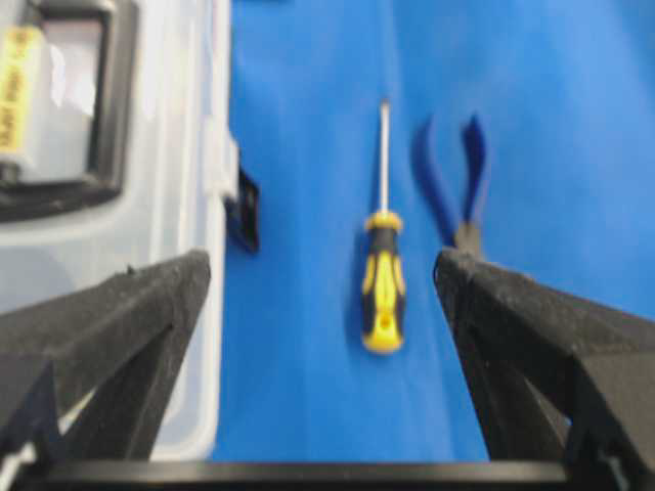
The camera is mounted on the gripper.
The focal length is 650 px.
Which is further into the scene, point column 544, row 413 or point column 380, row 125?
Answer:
point column 380, row 125
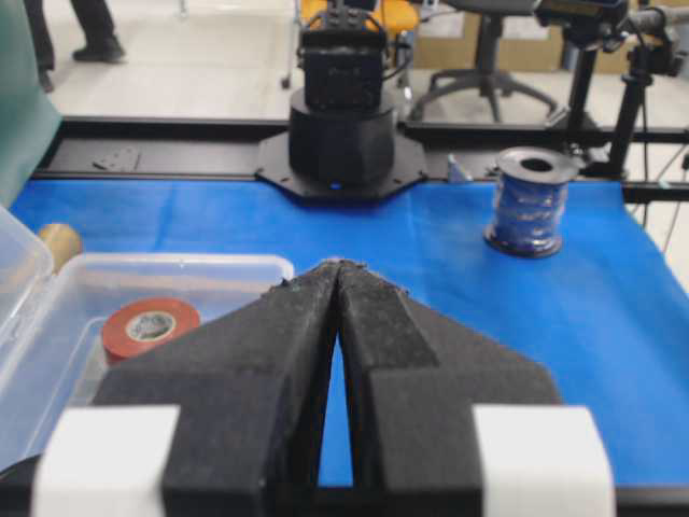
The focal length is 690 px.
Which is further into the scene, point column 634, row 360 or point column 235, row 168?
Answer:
point column 235, row 168
